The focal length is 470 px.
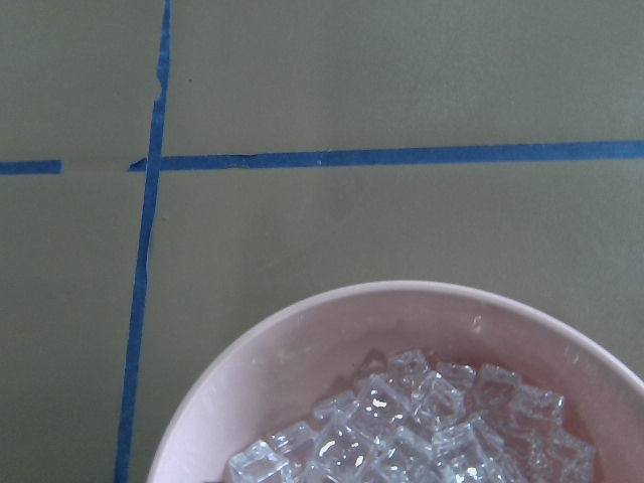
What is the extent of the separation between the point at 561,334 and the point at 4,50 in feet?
1.38

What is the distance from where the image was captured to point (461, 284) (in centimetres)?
26.1

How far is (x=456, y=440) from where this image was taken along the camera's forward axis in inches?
8.25

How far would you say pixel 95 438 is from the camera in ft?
0.96

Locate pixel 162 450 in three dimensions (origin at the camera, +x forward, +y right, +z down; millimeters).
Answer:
(177, -61, 80)

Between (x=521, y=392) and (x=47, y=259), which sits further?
(x=47, y=259)

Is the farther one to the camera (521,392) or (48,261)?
(48,261)

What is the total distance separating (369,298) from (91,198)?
23.3 cm

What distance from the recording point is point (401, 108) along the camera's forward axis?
283 millimetres

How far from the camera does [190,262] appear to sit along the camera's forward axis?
0.30 m

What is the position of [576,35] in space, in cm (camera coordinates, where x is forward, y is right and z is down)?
(26.9, 14.6, -11.8)

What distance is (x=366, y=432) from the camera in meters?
0.22

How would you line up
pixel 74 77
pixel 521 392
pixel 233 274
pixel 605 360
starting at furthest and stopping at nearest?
pixel 74 77
pixel 233 274
pixel 521 392
pixel 605 360

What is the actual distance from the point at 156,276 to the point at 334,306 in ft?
0.54

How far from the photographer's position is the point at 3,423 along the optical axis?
1.015 feet

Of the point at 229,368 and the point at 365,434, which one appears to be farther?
the point at 365,434

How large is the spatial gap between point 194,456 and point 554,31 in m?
0.29

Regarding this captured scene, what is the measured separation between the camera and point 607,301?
24.6cm

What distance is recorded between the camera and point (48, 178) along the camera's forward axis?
1.082 feet

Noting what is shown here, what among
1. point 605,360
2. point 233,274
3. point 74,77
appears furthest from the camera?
point 74,77

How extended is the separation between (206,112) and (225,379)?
7.54 inches

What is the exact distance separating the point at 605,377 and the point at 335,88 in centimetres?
21.5

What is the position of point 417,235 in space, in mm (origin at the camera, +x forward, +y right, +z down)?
(270, 55, -2)
